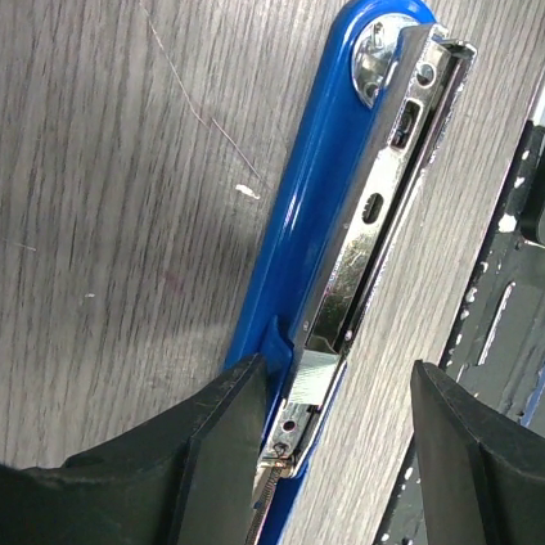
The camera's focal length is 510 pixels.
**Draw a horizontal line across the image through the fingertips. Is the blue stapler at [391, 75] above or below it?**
Above

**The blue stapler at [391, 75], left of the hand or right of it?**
Right

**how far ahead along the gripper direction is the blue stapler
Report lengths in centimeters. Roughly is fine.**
5 cm

